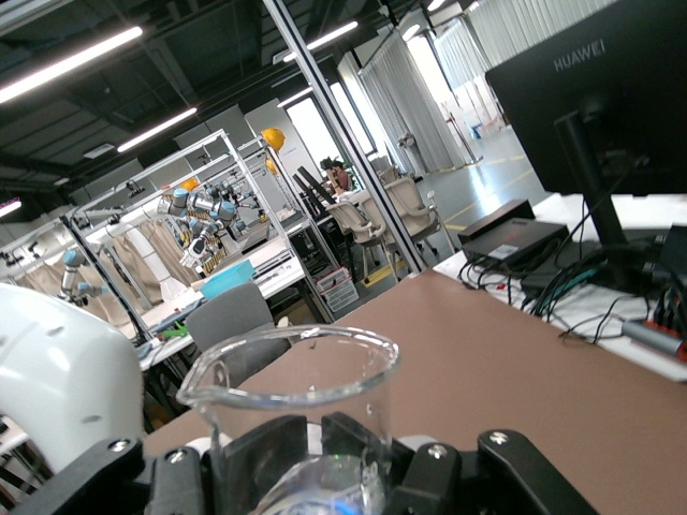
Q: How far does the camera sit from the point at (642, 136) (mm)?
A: 647 millimetres
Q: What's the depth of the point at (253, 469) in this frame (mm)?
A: 99 millimetres
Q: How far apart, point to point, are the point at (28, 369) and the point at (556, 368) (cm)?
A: 68.3 centimetres
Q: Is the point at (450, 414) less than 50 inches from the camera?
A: Yes
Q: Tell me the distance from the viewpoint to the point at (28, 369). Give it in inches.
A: 15.3 inches
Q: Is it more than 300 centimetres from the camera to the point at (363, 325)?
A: No
